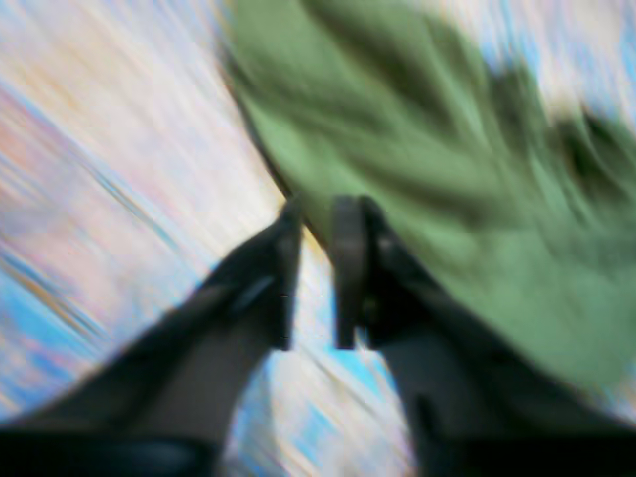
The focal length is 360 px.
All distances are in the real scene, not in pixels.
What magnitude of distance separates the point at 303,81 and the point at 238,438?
0.276m

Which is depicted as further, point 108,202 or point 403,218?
point 403,218

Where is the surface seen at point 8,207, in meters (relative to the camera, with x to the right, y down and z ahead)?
(-0.193, -0.020, 0.229)

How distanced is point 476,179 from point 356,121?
0.415 feet

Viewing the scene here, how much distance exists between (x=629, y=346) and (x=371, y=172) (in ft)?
0.967

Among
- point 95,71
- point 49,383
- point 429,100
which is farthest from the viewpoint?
point 429,100

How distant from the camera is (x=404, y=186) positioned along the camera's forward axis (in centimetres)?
31.2

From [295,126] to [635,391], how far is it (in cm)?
38.6

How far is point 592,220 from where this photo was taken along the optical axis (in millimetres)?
363

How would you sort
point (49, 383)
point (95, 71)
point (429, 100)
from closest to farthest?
1. point (49, 383)
2. point (95, 71)
3. point (429, 100)

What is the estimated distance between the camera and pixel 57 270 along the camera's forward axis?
22.6 cm

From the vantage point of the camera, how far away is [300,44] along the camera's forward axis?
0.323 meters

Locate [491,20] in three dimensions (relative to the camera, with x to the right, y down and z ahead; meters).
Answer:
(0.205, -0.257, 0.418)

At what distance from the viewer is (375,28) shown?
33.9 cm

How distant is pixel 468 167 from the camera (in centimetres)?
33.8

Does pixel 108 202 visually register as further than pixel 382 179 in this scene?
No

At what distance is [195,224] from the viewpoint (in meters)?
0.255

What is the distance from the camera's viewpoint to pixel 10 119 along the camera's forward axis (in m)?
0.243

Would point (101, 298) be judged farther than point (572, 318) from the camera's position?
No

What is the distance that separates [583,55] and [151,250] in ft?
1.830

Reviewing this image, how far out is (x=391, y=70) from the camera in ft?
1.112

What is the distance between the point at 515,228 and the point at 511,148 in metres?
0.088

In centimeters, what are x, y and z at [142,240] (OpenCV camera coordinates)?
(-11.6, 0.2, 24.3)
